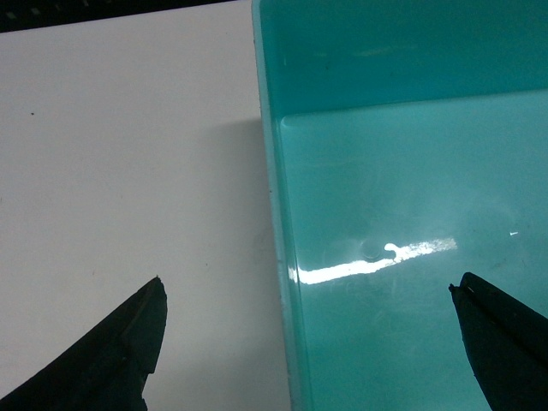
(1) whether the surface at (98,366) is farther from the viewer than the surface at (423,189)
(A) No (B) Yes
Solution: A
